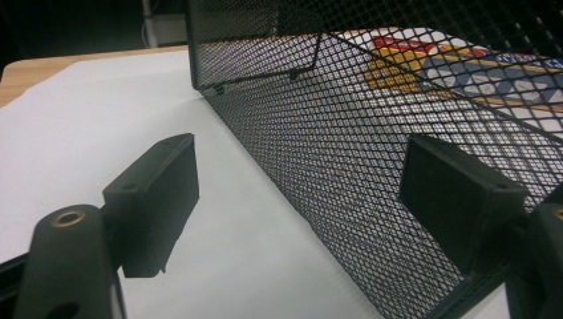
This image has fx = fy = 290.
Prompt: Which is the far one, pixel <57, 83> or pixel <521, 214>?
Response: Pixel <57, 83>

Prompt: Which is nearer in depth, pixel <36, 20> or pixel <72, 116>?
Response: Pixel <72, 116>

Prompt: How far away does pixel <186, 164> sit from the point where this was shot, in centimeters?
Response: 10.4 centimetres

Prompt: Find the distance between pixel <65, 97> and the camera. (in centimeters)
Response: 30.9 centimetres

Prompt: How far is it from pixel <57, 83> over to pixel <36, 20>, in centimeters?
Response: 141.2 centimetres

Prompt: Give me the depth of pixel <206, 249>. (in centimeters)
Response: 18.4 centimetres

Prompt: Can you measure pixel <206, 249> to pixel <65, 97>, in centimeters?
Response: 25.6 centimetres

